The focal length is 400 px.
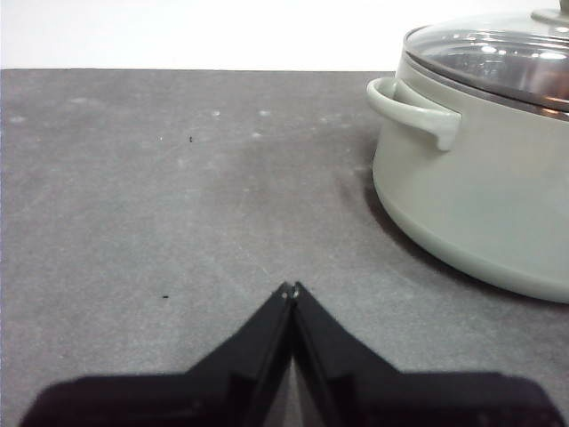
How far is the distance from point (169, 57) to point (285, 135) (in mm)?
323

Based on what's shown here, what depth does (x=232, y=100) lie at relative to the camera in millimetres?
578

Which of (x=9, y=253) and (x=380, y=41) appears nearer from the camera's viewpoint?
(x=9, y=253)

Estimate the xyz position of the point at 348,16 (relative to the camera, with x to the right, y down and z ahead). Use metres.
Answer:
(0.095, -0.331, 0.679)

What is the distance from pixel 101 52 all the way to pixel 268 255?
544 mm

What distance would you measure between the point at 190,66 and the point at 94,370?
581 millimetres

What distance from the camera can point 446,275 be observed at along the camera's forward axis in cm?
30.0

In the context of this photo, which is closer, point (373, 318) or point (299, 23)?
point (373, 318)

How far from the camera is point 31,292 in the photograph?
0.265 m

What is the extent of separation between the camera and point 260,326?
98mm

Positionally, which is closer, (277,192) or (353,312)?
(353,312)

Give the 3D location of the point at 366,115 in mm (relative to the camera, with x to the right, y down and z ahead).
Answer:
(104, -136, 554)

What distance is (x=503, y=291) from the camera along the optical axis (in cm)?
28.9

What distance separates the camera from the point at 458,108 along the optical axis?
23.7 cm

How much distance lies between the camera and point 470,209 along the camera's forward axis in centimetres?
25.2

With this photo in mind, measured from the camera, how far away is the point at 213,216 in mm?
343

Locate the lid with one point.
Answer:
[498, 53]

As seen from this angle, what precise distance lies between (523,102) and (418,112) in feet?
0.174
